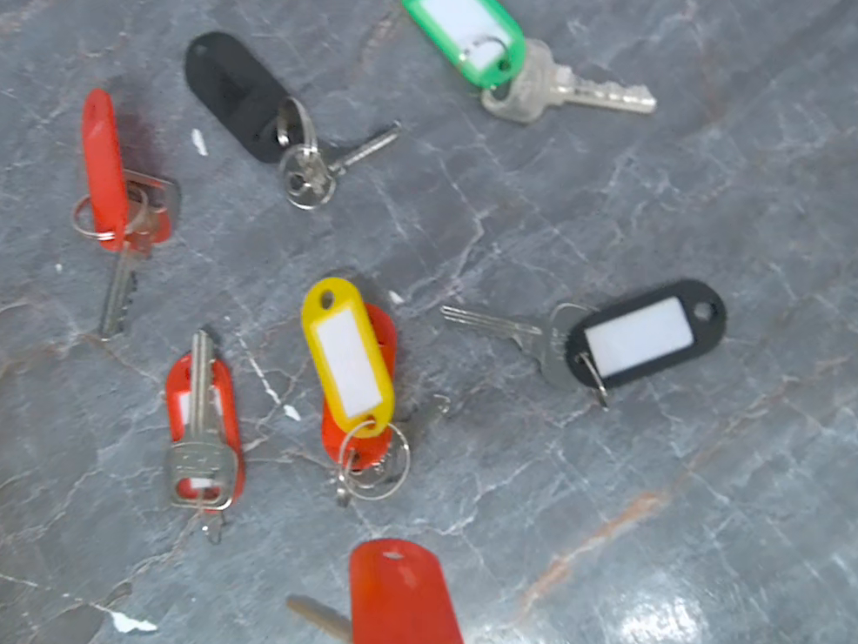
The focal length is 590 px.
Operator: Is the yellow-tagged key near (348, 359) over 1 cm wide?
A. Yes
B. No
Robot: A.
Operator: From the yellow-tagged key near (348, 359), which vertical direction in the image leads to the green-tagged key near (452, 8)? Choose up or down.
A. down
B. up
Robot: B.
